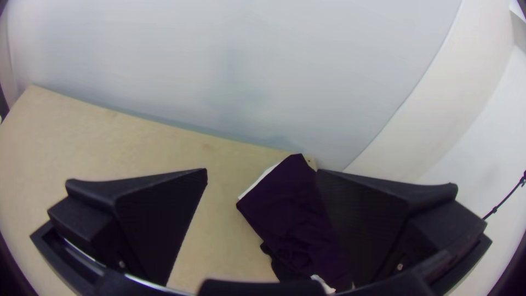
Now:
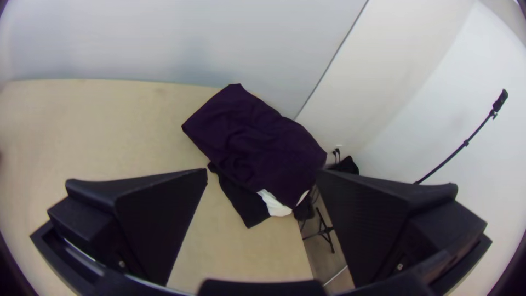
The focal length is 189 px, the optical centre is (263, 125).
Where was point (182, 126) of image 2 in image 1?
[237, 204]
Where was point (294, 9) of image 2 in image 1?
[362, 68]
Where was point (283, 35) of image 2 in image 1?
[347, 95]
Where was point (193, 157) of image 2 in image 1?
[245, 236]
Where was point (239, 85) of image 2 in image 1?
[300, 155]
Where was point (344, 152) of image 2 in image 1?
hidden
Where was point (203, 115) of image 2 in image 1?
[262, 196]
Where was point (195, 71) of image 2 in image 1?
[247, 123]
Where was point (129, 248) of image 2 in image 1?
on the gripper
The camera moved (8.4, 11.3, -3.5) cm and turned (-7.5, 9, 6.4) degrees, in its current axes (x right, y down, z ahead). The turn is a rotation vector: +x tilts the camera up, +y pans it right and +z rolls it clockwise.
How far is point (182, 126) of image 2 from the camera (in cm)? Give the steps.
In image 1: (237, 204)
Lens distortion: too large to triangulate
Depth ~ 38.3 cm
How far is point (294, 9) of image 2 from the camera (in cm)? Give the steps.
In image 1: (362, 68)
Lens distortion: too large to triangulate
Depth ~ 49.5 cm
